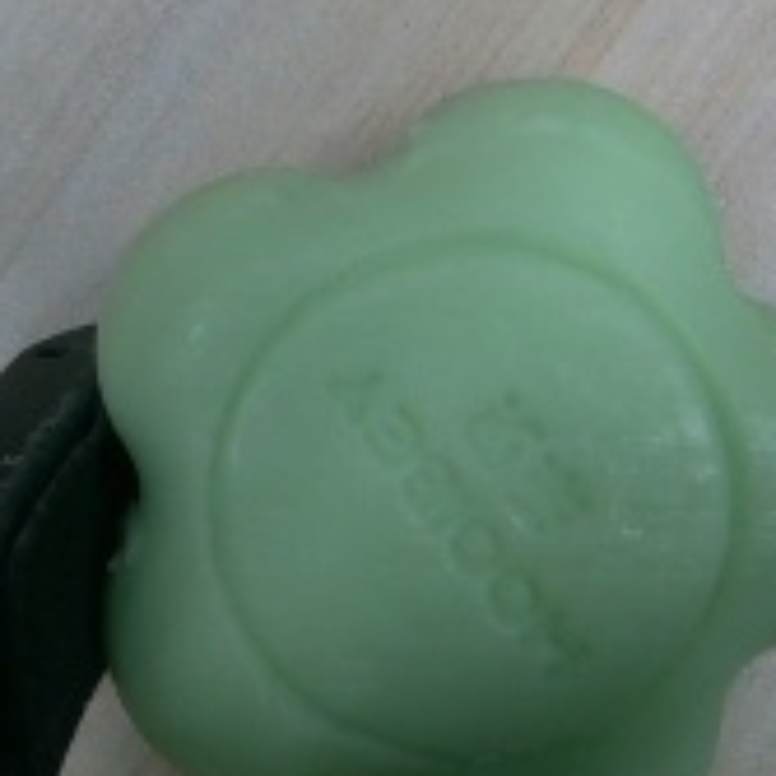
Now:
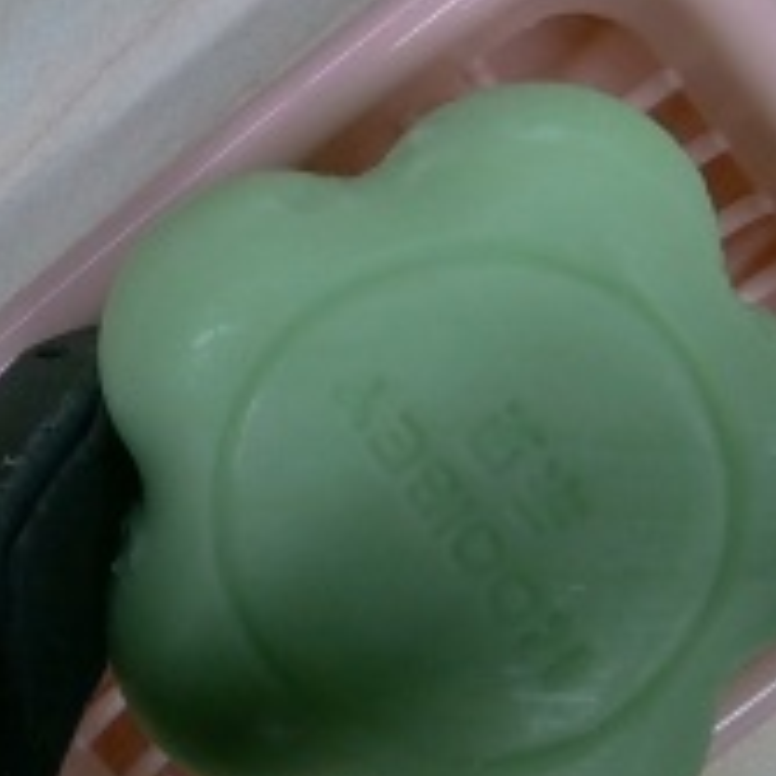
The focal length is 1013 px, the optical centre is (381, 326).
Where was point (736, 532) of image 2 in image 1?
moved
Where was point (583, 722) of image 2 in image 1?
moved
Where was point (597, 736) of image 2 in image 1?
moved
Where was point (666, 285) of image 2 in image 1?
moved
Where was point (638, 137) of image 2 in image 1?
moved
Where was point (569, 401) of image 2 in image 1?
moved
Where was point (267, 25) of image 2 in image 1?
out of view
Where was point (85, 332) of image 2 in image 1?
on the gripper
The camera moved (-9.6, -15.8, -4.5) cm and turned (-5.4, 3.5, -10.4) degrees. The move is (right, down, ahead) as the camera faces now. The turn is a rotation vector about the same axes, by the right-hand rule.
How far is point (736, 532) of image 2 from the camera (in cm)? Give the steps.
Same point in image 1: it moved, so can't triangulate
Estimated depth: about 7.5 cm
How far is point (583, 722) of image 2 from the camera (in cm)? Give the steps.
Same point in image 1: it moved, so can't triangulate
Estimated depth: about 7.5 cm
